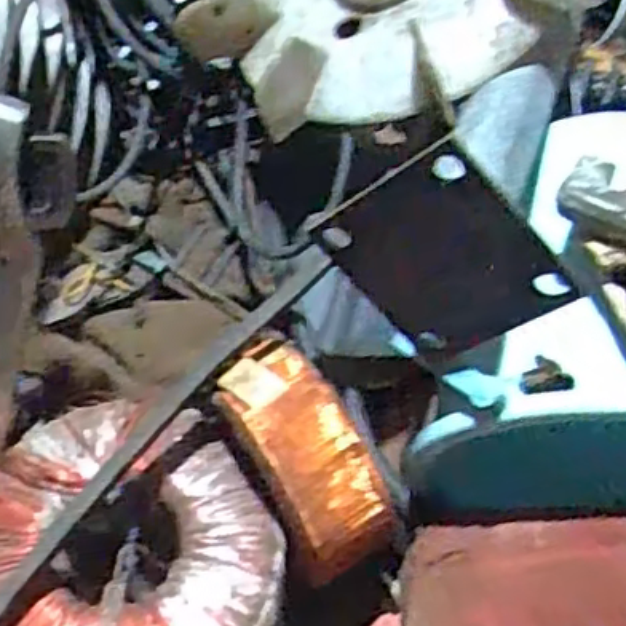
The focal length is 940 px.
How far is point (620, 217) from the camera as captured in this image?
1.537 feet

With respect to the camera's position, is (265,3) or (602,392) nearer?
(602,392)

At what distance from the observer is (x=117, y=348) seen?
0.646 metres

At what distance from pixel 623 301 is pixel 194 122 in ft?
1.177

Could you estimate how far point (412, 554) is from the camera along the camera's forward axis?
1.801 feet

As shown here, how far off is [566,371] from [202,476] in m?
0.215

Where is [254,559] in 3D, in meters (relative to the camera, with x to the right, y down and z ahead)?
(-0.032, 0.134, 0.525)

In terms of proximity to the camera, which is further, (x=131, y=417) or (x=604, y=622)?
(x=131, y=417)

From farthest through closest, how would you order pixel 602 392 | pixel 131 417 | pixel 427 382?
pixel 427 382 > pixel 131 417 > pixel 602 392

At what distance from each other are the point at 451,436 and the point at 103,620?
0.207m

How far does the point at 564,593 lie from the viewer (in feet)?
1.609

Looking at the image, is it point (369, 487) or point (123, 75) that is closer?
point (369, 487)

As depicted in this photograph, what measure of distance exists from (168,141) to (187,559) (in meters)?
0.320

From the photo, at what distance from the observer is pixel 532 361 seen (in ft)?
1.592

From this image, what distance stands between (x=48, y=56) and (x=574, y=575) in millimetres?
448

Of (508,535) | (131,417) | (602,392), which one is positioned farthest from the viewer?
(131,417)

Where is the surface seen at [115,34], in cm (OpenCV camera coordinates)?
(-14.4, -20.3, 66.5)

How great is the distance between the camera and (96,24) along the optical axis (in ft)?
2.142

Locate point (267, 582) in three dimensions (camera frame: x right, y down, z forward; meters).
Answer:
(-0.025, 0.143, 0.515)

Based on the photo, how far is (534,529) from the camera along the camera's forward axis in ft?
1.691

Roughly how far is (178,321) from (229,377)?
11.8 cm

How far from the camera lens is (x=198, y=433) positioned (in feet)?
1.859

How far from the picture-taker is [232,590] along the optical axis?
1.680ft
